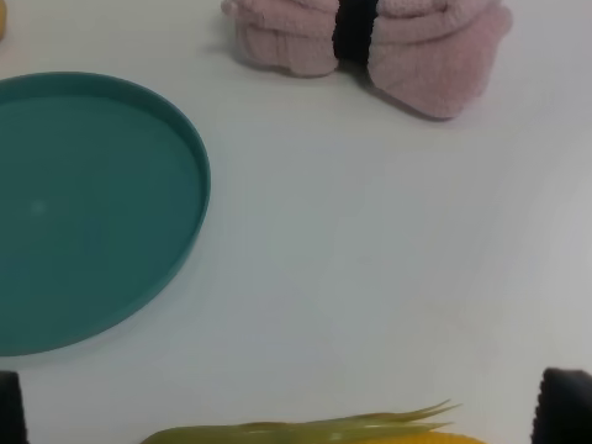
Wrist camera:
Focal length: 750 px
Who's closer to the camera, the spot at pixel (265, 120) or the spot at pixel (447, 331)?

The spot at pixel (447, 331)

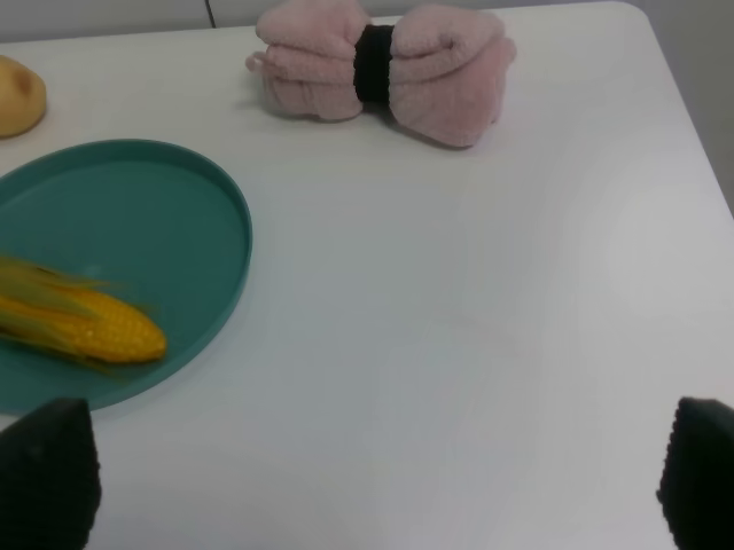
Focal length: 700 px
Who's closer to the camera, the spot at pixel (209, 528) or the plate seen at (172, 218)?

The spot at pixel (209, 528)

